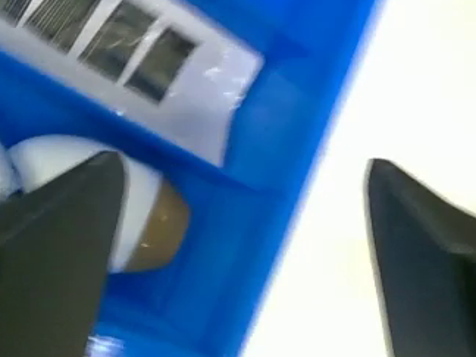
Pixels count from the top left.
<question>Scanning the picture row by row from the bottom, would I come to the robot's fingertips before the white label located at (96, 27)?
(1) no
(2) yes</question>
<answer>(2)</answer>
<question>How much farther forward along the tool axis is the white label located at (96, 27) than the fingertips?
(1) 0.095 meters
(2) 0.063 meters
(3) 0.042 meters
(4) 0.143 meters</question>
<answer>(4)</answer>
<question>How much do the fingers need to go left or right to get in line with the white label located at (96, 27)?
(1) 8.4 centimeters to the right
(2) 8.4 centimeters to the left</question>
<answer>(2)</answer>
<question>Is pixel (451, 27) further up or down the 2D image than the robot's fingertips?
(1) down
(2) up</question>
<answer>(2)</answer>
